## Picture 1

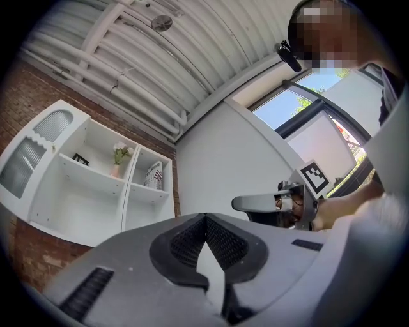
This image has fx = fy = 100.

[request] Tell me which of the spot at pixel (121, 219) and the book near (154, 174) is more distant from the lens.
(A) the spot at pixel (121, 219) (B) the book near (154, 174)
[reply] B
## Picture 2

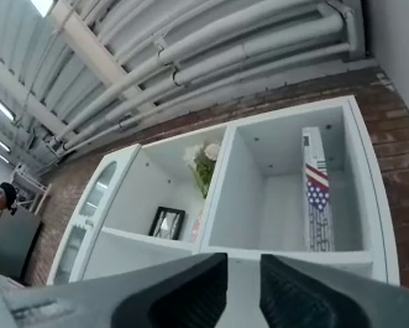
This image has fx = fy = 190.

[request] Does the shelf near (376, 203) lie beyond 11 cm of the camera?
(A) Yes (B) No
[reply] A
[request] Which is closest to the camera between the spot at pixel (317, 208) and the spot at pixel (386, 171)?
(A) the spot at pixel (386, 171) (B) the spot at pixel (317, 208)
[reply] B
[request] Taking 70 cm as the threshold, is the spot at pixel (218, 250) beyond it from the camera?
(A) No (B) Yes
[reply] A
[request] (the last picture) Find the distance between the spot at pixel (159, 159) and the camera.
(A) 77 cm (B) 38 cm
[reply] A
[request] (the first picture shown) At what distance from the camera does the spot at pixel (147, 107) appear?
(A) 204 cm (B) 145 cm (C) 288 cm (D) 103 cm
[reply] D
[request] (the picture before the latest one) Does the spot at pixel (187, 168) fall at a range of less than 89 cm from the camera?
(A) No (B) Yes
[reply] A
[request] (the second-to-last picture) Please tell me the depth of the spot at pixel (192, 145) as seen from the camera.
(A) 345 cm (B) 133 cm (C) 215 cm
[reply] B
